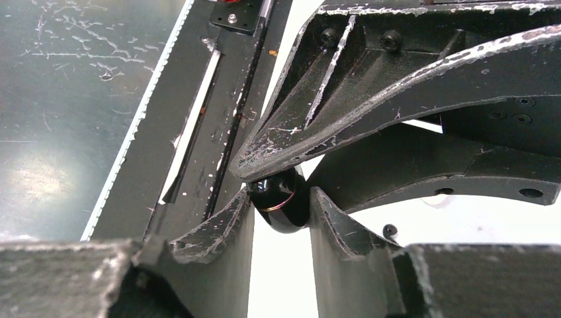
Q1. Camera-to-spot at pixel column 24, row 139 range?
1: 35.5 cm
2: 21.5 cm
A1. 1: 35.5 cm

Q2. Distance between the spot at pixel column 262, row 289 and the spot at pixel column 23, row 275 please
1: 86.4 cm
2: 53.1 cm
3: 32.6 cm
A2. 3: 32.6 cm

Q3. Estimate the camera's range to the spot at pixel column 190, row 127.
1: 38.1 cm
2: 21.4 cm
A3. 1: 38.1 cm

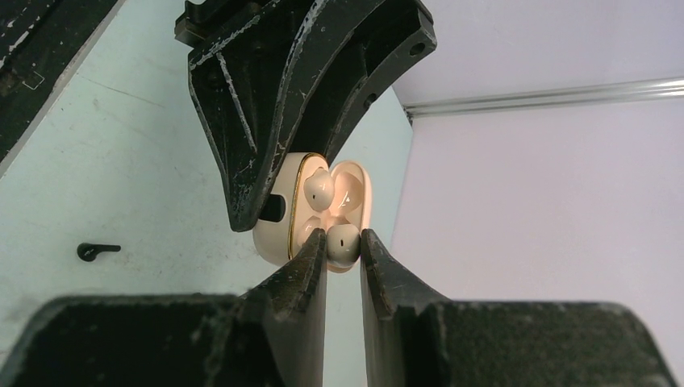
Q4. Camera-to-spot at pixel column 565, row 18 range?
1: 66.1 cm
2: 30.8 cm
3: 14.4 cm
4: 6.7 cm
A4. 1: 66.1 cm

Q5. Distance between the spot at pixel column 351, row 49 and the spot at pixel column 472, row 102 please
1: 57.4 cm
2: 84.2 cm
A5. 2: 84.2 cm

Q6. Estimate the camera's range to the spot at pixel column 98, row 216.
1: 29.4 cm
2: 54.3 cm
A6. 1: 29.4 cm

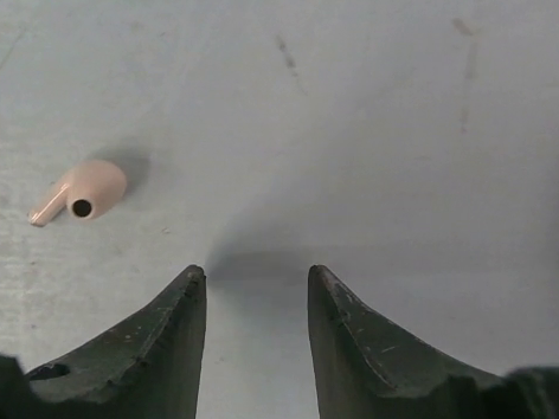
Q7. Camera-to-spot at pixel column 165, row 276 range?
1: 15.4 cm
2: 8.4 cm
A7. 1: 15.4 cm

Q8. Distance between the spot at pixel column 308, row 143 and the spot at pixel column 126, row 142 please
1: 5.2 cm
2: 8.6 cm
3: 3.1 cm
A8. 1: 5.2 cm

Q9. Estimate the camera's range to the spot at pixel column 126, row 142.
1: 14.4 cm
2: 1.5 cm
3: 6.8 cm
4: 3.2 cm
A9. 1: 14.4 cm

